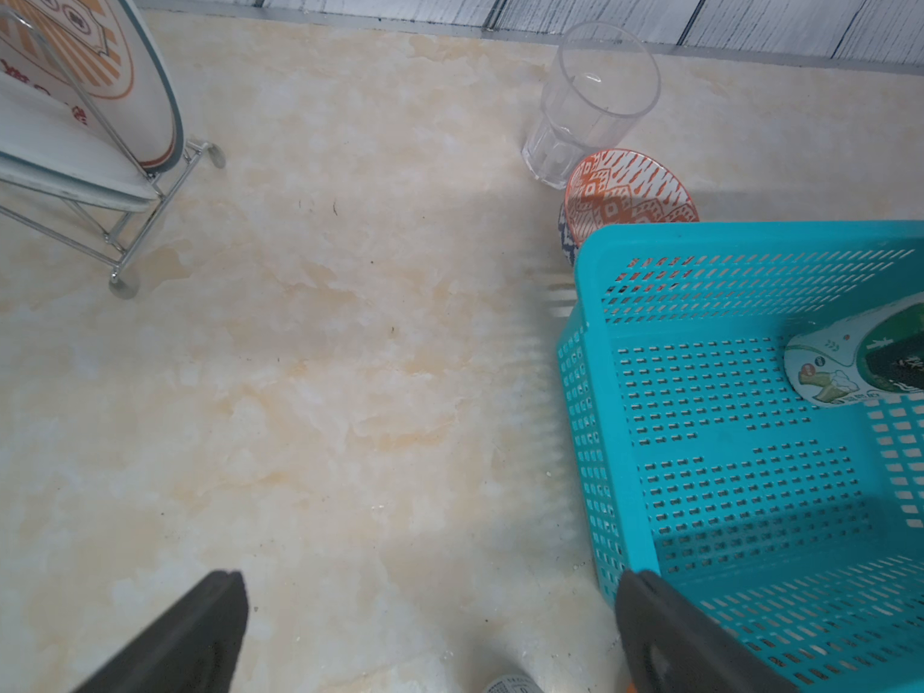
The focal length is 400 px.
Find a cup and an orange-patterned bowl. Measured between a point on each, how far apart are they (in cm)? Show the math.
Cup: pixel (580, 129), depth ≈ 30.7 cm
Orange-patterned bowl: pixel (620, 187), depth ≈ 33.4 cm
Difference in the image plane ≈ 5.4 cm
Depth difference = 33.4 - 30.7 = 2.7 cm
Distance = √(difference in the image plane² + depth difference²) = √(5.4² + 2.7²) = 6.0 cm
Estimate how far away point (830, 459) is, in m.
0.349
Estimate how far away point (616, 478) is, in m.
0.206
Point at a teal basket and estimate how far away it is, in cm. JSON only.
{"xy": [805, 516], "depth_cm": 33.5}
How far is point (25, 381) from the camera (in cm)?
25.8
